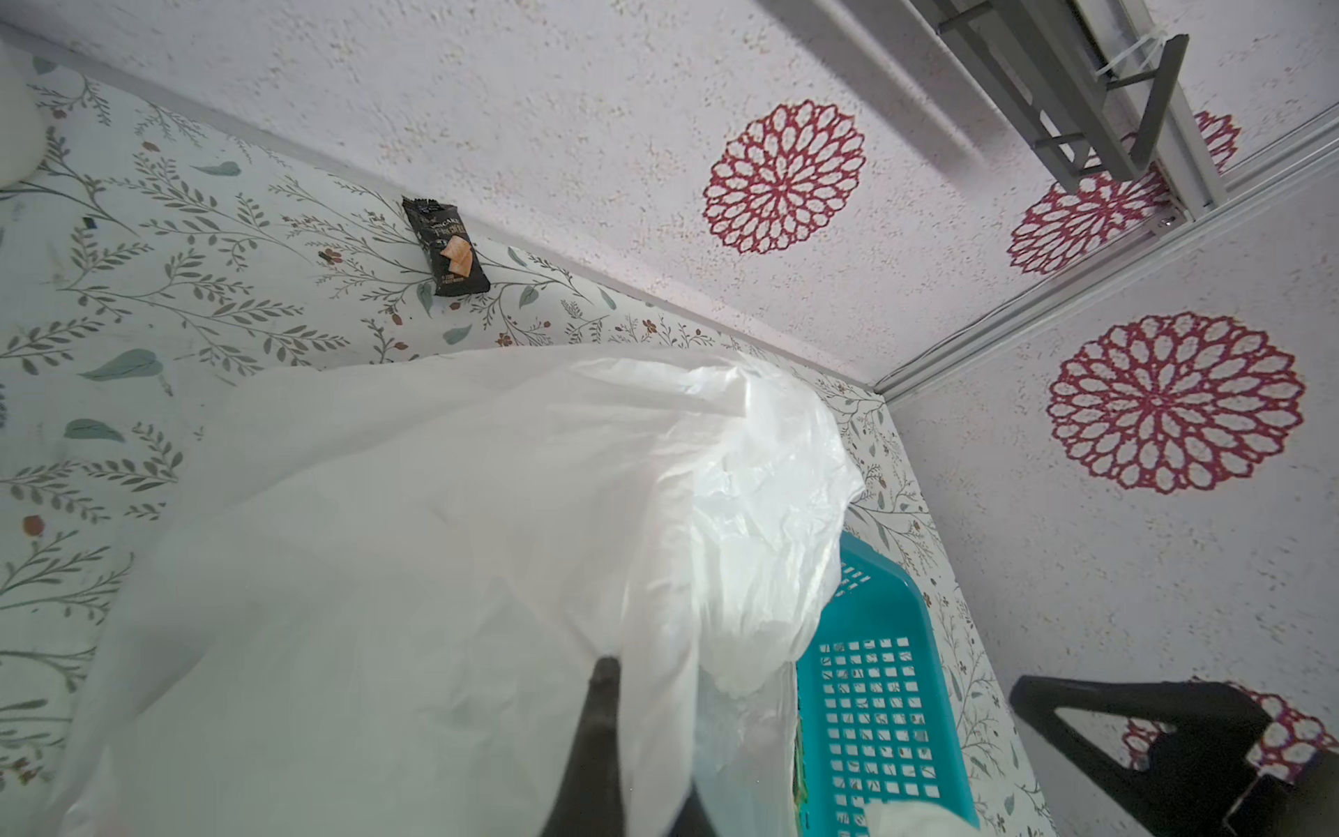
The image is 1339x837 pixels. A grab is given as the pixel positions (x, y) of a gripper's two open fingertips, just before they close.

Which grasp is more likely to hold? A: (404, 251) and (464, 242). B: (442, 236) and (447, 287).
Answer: A

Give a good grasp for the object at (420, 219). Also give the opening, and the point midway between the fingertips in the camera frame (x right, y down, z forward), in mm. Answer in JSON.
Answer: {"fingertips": [[399, 270], [500, 274]], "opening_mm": 90, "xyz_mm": [-159, -119, 415]}

